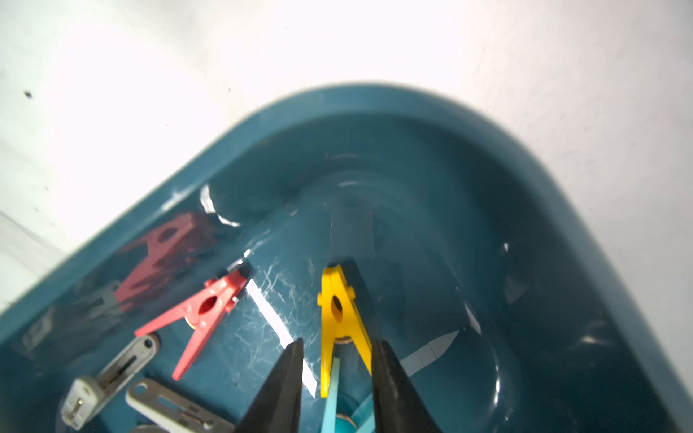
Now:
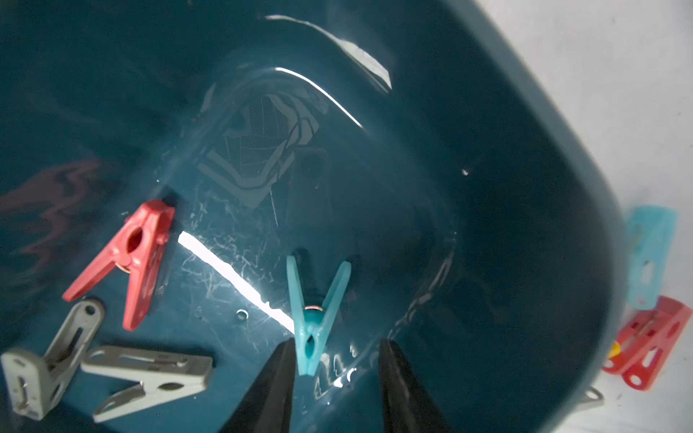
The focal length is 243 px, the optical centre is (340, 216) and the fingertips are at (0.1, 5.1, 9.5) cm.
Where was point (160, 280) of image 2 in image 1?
[213, 337]
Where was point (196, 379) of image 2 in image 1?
out of view
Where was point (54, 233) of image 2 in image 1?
[147, 285]
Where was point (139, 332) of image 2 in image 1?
[180, 377]
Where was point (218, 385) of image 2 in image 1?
out of view
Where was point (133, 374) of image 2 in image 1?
[164, 422]
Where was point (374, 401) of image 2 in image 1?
out of view
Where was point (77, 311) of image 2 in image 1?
[138, 341]
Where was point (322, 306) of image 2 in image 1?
[352, 418]
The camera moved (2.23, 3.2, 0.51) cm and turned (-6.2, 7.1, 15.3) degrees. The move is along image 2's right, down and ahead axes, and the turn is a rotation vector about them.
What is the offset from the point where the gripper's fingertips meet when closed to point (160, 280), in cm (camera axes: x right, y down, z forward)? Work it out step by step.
Match in image 1: (213, 337)
Lens distortion: small
With the camera's turn undone = (213, 337) rotated by (6.2, -7.1, -15.3) degrees = (215, 345)
Disparity in y = 345 - 280 = 65 px
Pixels from centre = 345 - 216 = 129 px
Depth = (focal length * move down - pixels from centre * move ahead) / disparity = (243 * 3.2 - 129 * 0.51) / 65 = (777.6 - 65.79) / 65 = 711.81 / 65 = 11.0 cm
Right of the camera ~ -8.2 cm
Down from the camera ~ 2.7 cm
From the fingertips = (right, down, depth) - fingertips = (-8.2, 2.7, 11.0) - (0.1, 5.1, 9.5) = (-8.3, -2.4, 1.5) cm
Is that point where the fingertips would close? no
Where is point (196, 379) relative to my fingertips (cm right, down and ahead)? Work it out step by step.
Match in image 1: out of view, so can't triangulate
Depth ~ 11.4 cm
Right of the camera ~ -6.8 cm
Down from the camera ~ 7.1 cm
From the fingertips = (right, down, depth) - fingertips = (-6.8, 7.1, 11.4) - (0.1, 5.1, 9.5) = (-6.9, 2.0, 1.9) cm
Is that point where the fingertips would close? no
